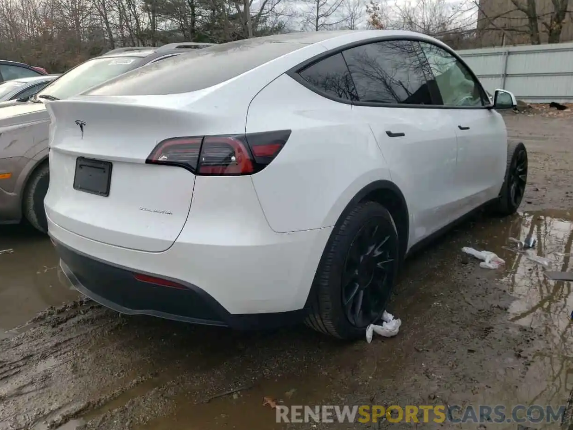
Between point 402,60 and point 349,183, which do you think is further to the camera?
point 402,60

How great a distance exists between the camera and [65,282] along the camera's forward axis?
3.60 m

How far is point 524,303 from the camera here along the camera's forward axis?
10.4 ft

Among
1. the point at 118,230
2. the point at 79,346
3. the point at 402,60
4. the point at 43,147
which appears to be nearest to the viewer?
the point at 118,230

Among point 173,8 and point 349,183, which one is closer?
point 349,183

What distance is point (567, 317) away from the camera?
2.97 metres

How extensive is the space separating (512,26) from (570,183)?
26.0m

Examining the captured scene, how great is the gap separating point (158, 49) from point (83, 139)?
3.26 m

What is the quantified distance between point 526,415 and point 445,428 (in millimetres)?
392

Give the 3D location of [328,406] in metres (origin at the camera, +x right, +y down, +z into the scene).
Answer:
(0.20, 0.90, 2.22)

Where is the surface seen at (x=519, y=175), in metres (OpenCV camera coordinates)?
(2.47, -0.42, 5.02)

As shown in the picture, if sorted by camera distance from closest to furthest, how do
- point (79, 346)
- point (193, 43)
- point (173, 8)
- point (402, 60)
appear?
point (79, 346) → point (402, 60) → point (193, 43) → point (173, 8)

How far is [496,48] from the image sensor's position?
1929 centimetres

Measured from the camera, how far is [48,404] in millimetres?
2274

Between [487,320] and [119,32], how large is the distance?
3310cm

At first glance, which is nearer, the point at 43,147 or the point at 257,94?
the point at 257,94

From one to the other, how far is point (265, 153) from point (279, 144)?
9 cm

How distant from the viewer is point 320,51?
2579mm

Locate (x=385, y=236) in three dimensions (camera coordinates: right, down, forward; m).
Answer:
(0.57, 0.12, 2.73)

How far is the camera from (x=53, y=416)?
2192 mm

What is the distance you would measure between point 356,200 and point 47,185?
121 inches

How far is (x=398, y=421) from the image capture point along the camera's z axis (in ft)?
6.96

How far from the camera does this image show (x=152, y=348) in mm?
2702
